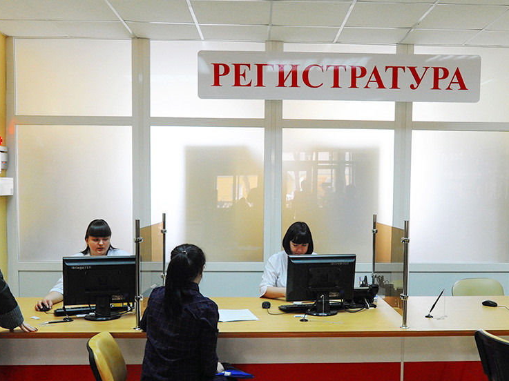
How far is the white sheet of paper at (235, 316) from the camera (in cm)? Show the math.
Opposite edges: (218, 317), (258, 317)
True size ≈ 23.9 cm
Size in the image = 258 - 218 = 40 px
Focal length ≈ 620 px
Depth = focal length × true size / size in the image = 620 × 23.9 / 40 = 370.4 cm
